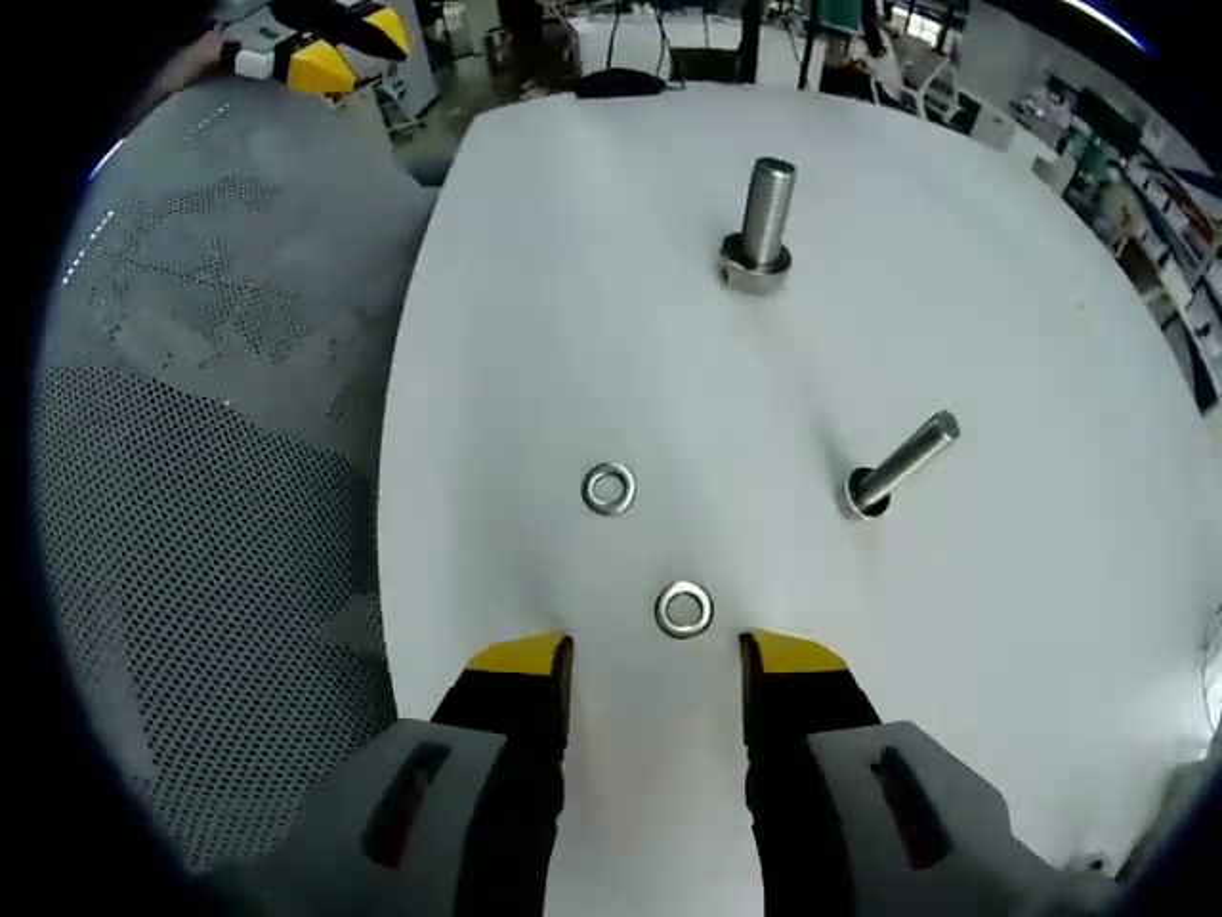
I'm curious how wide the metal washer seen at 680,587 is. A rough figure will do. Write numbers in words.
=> Two centimetres
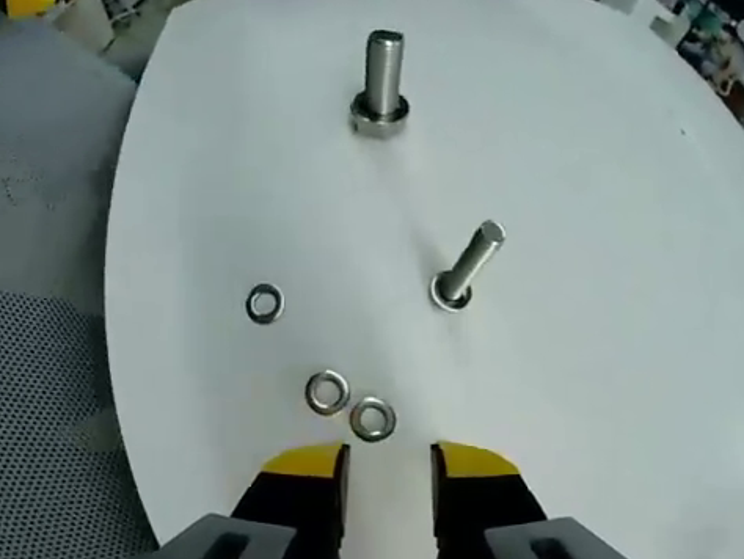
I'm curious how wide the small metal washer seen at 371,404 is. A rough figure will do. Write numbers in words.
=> Two centimetres
